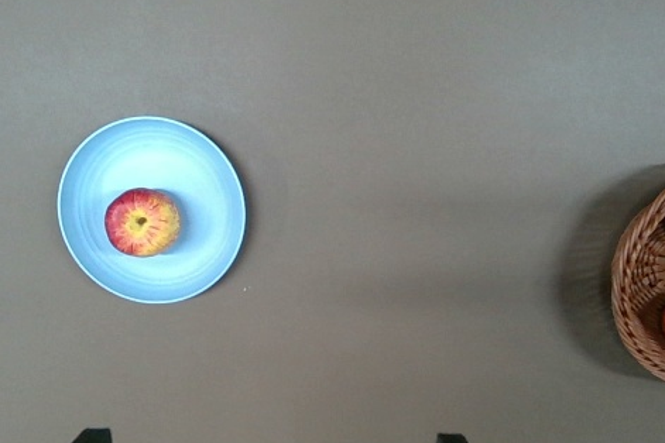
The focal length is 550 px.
(1) Which would take more copies to span the length of a table: the blue plate located at (153, 153) or the apple?
Solution: the apple
(2) Which would you need a bigger bag to carry, the blue plate located at (153, 153) or the apple?
Solution: the blue plate
